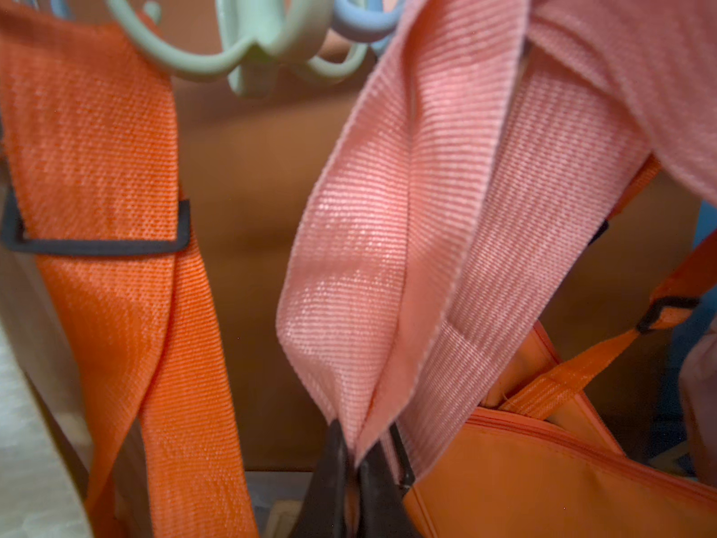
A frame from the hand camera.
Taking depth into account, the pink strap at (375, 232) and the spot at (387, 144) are two centimetres apart.
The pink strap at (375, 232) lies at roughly eight centimetres from the camera.
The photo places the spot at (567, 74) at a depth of seven centimetres.
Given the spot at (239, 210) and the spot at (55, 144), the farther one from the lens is the spot at (239, 210).
